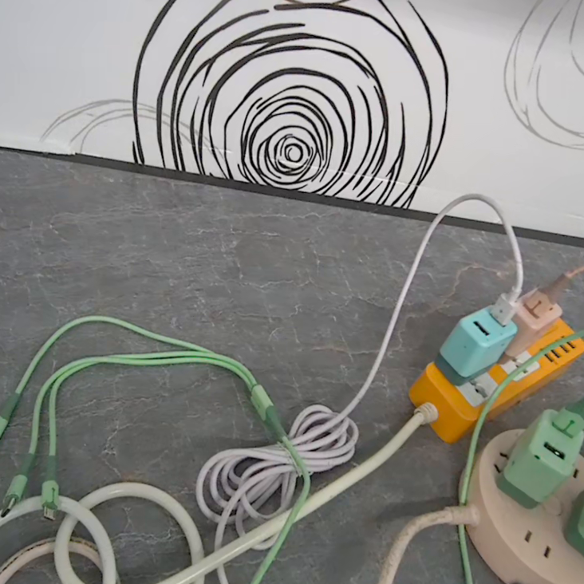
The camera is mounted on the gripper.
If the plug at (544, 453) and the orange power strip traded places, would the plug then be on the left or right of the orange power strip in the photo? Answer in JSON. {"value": "left"}
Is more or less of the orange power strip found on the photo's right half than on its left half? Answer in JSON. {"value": "more"}
